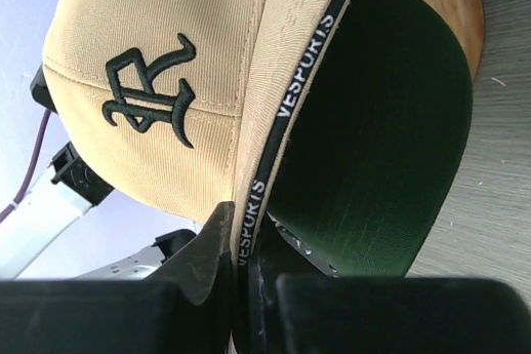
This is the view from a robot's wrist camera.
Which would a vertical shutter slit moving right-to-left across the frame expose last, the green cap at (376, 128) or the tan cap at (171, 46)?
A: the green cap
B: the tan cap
B: the tan cap
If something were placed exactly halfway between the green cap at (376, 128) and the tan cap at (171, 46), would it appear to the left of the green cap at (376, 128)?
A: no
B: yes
B: yes
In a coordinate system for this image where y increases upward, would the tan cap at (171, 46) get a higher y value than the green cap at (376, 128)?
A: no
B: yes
B: yes
